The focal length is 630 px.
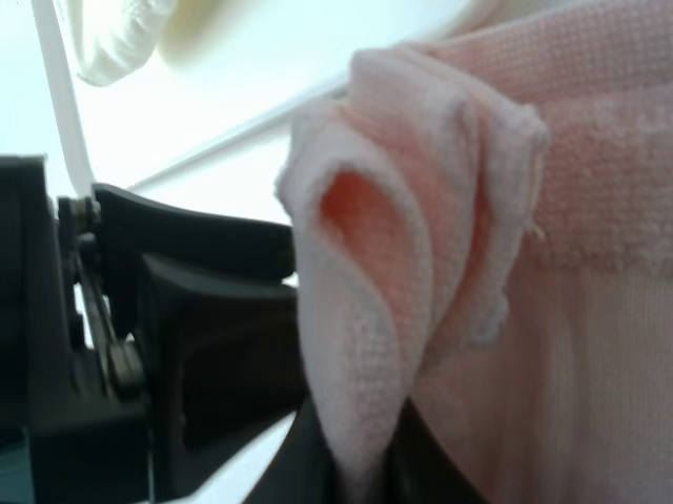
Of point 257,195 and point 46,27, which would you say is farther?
point 46,27

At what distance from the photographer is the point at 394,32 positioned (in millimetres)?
174

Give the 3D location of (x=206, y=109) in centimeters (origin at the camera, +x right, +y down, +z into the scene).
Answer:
(-5.4, -6.2, 26.7)

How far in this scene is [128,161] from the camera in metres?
0.34

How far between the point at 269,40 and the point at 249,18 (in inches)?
0.56

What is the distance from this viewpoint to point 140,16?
21.7 centimetres

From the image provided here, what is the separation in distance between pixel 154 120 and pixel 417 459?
0.27 m

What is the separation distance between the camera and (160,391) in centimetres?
13.0

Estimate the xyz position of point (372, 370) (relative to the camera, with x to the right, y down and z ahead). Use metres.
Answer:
(0.005, 0.014, 0.081)

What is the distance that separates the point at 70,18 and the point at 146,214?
122mm

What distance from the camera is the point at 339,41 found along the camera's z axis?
0.629 feet

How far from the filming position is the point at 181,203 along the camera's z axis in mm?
306

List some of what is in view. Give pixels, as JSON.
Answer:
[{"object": "pink towel", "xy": [421, 242]}]

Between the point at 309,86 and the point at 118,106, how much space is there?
0.17 metres

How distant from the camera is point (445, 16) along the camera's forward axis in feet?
0.52

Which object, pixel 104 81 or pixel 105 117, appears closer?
pixel 104 81

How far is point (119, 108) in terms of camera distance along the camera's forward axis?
1.115 ft
